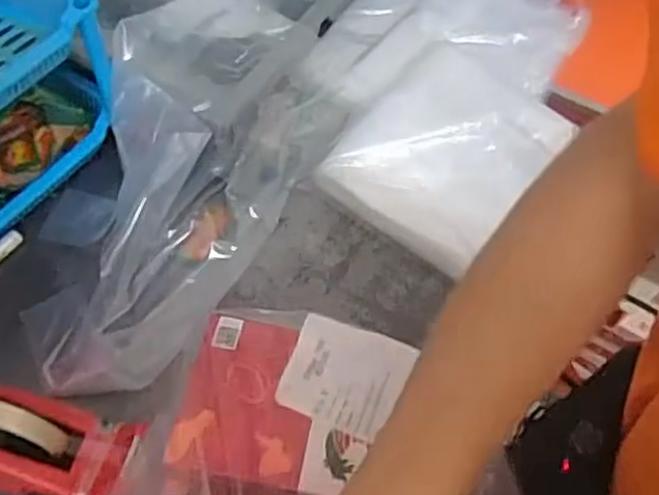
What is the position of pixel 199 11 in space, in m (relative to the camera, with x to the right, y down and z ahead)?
(-0.147, -0.270, 0.766)

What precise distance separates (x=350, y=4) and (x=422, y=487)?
703 millimetres

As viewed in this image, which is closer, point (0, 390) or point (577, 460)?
point (577, 460)

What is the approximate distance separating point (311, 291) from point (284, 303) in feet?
0.098

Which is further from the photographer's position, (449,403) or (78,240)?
(78,240)

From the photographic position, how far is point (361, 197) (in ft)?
2.372

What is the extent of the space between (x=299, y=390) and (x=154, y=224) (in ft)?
0.824

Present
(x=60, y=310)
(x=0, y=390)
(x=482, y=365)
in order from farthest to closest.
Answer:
1. (x=60, y=310)
2. (x=0, y=390)
3. (x=482, y=365)

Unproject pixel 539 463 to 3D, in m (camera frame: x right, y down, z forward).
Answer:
(0.140, 0.140, 0.474)

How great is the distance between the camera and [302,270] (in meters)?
0.715

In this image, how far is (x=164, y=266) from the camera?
2.238 ft

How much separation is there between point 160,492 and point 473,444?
23.8cm

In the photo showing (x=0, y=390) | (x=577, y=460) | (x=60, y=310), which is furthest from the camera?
(x=60, y=310)

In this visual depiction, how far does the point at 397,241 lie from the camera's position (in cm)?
72.0

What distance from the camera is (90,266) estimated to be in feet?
2.325

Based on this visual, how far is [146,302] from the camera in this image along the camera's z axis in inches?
26.34

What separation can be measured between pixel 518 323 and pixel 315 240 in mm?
411

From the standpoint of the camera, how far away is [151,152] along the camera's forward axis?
0.701 m

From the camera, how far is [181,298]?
2.241ft

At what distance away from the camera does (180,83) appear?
2.312 feet

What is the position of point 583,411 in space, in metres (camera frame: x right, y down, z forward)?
(0.173, 0.108, 0.478)

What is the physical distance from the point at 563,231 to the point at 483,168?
1.401 ft

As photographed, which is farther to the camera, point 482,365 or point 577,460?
point 577,460
